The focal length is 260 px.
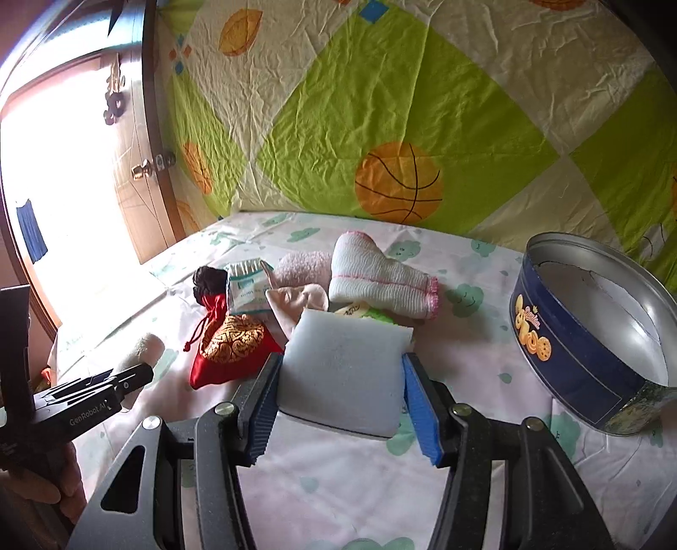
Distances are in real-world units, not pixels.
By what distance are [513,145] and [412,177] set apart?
0.527ft

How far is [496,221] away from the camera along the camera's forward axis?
0.338 metres

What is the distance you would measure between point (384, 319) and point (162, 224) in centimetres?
90.0

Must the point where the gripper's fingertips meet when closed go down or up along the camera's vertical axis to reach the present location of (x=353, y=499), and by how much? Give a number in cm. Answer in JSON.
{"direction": "down", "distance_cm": 9.0}

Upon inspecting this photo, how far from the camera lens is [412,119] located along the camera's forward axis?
0.963 ft

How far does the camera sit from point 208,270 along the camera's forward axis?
27.7 cm

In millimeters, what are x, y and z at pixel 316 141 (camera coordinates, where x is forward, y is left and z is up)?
(388, 42, 254)

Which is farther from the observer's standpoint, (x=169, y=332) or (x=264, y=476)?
(x=169, y=332)

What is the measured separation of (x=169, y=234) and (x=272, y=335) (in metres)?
0.782

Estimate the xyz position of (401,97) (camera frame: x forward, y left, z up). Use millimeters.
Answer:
(280, -83, 267)

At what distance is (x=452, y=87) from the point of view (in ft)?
0.774

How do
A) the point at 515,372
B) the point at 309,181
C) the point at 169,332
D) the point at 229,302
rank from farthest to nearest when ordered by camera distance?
the point at 309,181
the point at 169,332
the point at 229,302
the point at 515,372

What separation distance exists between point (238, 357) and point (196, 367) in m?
0.039

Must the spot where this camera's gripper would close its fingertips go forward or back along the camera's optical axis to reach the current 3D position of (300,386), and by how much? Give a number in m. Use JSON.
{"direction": "back", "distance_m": 0.025}

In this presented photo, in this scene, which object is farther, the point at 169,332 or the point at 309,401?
the point at 169,332

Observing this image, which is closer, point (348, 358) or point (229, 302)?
point (348, 358)

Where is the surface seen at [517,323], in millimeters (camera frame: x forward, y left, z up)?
(207, -169, -31)

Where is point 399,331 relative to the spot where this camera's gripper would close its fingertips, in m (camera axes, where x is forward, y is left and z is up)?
(-0.006, -0.027, 0.017)

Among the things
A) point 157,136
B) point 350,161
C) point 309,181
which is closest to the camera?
point 350,161

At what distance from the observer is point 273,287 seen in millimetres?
255

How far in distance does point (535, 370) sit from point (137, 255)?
1656 millimetres

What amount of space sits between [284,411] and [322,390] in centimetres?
1.9

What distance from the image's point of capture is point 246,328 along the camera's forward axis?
22.0cm

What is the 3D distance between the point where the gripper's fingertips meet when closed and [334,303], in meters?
0.111

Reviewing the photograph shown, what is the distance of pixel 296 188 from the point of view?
18.75 inches

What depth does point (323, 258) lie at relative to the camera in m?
0.299

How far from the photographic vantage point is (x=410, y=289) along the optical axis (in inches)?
9.18
